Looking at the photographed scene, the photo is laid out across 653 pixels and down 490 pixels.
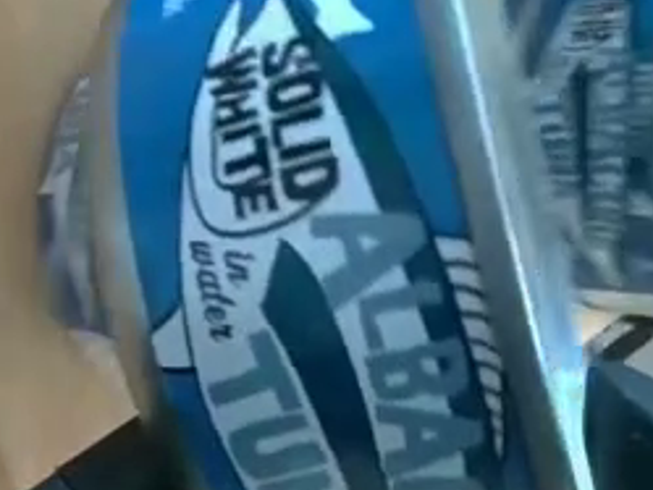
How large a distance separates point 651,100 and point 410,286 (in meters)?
0.099

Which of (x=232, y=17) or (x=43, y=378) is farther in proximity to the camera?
(x=43, y=378)

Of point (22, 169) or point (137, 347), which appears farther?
point (22, 169)

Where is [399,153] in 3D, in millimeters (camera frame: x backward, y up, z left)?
(-75, 8, -6)

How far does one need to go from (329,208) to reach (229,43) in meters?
0.019

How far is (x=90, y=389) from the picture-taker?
0.200 m

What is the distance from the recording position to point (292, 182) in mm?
78

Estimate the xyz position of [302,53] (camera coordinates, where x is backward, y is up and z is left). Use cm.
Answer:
(-7.8, 1.7, 0.2)

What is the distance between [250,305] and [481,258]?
0.071ft

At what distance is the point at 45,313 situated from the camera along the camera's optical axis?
0.192 m

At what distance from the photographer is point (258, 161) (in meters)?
0.079

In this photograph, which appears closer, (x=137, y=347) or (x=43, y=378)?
(x=137, y=347)

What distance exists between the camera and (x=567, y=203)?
0.166 meters

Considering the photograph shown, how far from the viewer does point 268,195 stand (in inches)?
3.09

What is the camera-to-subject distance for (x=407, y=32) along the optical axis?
0.075 metres

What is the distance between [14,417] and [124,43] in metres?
0.127

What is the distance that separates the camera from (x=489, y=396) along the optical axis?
7.7 cm
